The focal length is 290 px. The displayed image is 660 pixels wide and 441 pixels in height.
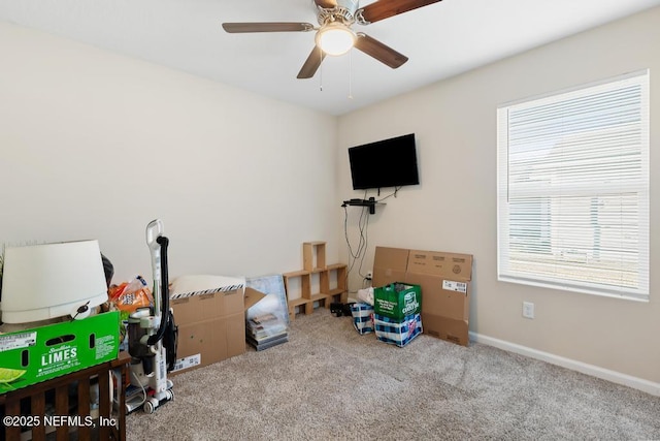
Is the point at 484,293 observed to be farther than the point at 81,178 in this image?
Yes

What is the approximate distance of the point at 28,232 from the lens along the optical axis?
2023 millimetres

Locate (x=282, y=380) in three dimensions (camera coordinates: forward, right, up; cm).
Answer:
(212, -35, -115)

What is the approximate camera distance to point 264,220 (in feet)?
10.8

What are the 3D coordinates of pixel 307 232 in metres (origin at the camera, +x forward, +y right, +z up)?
(3.70, -0.28, -0.16)

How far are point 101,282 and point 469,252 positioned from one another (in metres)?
2.83

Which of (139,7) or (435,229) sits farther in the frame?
(435,229)

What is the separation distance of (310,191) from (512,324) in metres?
2.52

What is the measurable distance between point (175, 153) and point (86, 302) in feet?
5.17

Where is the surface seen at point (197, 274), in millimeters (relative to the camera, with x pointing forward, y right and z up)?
(2777, -1253, -507)

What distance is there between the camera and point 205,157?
9.30ft

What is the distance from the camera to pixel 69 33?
2.10 m

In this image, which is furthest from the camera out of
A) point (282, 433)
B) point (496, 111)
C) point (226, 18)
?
point (496, 111)

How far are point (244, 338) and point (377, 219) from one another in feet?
6.47

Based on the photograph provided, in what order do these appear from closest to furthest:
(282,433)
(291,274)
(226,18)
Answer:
(282,433) < (226,18) < (291,274)

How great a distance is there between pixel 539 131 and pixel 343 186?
2.20 meters

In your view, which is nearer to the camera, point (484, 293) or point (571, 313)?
point (571, 313)

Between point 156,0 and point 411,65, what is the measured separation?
196 cm

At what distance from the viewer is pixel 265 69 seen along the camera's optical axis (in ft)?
8.71

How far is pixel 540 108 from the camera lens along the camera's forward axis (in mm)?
2402

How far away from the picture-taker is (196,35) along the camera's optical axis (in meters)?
2.14

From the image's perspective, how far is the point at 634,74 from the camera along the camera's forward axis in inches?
78.1

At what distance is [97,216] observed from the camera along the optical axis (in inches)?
89.7
